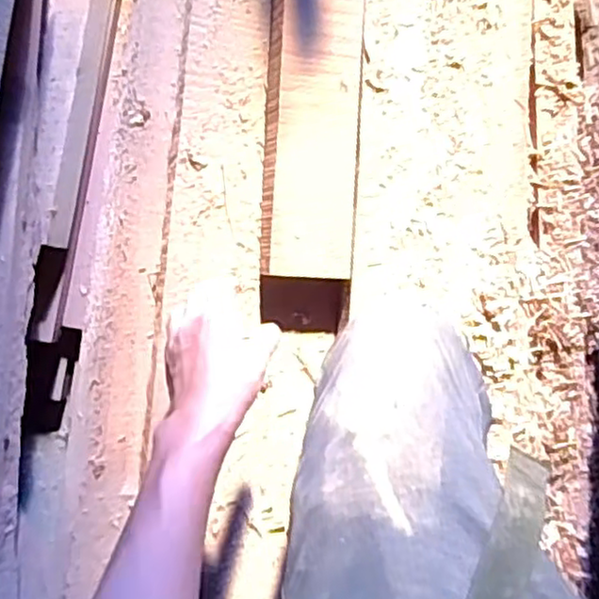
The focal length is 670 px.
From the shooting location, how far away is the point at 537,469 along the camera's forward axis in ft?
1.813

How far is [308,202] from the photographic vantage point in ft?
2.274

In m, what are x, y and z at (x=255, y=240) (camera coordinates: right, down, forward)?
(-0.048, -0.064, 0.716)

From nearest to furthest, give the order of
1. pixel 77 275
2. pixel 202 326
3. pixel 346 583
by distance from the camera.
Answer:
pixel 346 583 → pixel 202 326 → pixel 77 275

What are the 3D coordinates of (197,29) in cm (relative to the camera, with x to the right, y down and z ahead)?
(-10.9, -28.9, 68.7)

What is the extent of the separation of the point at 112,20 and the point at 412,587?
67.9cm

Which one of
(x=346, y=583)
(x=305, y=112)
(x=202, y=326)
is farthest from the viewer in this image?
(x=305, y=112)

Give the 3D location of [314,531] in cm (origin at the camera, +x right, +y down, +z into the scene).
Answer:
(1.0, 17.2, 52.3)

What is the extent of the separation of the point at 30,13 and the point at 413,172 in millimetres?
439

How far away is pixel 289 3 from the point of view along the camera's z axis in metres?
0.668

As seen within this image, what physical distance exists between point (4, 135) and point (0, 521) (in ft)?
1.270

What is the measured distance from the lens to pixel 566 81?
0.788 meters

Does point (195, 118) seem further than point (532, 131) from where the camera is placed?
No

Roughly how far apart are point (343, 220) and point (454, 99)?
178 millimetres

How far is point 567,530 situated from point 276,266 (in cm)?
44.7

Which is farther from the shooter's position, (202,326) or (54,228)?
(54,228)

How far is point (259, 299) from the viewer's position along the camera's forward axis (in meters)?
0.717

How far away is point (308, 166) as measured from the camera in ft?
2.261

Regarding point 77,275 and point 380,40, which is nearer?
point 380,40

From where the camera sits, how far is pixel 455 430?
54.9cm

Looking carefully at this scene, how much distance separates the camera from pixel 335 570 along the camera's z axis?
19.79 inches

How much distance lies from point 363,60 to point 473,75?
0.393 feet

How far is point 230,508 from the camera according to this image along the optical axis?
0.720 m
